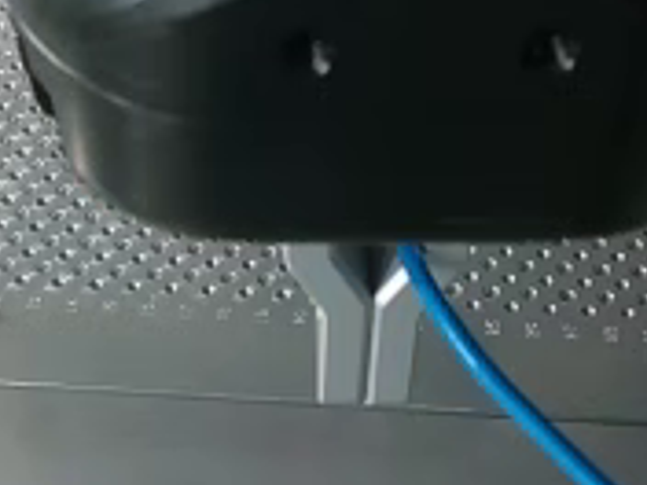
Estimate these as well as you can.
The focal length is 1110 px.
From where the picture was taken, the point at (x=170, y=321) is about 57 centimeters away.
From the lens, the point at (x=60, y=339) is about 56 centimeters away.
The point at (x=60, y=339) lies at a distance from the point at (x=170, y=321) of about 6 centimeters.
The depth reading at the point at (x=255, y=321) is 57 centimeters.
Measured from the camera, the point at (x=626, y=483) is 52 centimeters away.
